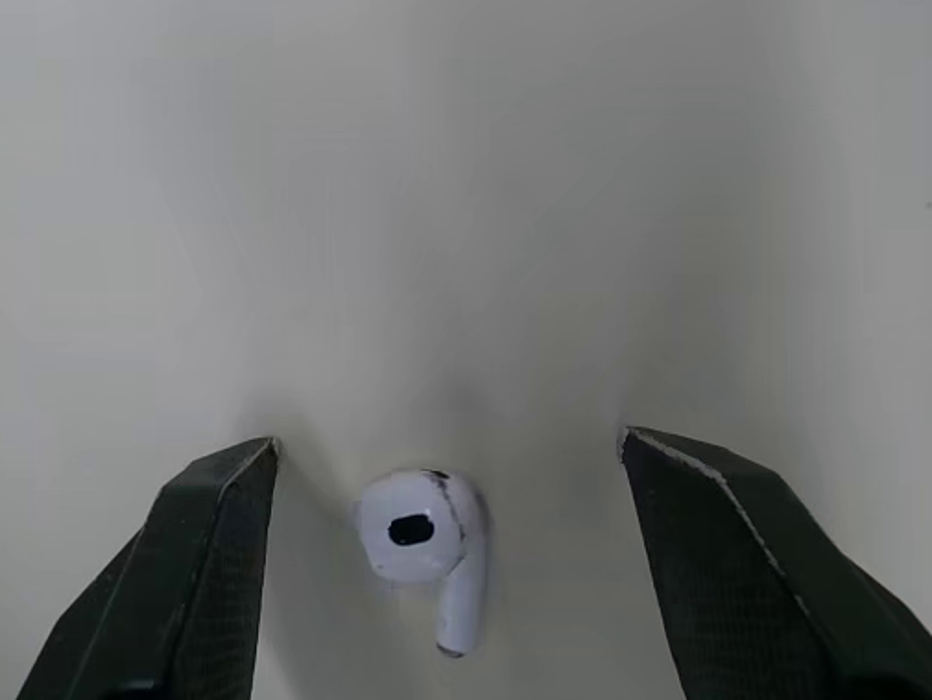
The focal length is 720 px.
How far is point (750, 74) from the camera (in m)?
0.085
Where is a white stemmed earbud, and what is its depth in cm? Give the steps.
Position in the image: (421, 521)
Edges: (391, 579), (485, 541)
Size in the image = √((485 − 391)² + (579 − 541)²) = 101 px
True size ≈ 1.4 cm
Depth = focal length × true size / size in the image = 720 × 1.4 / 101 = 10.0 cm
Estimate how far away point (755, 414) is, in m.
0.098
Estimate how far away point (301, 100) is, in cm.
8.7
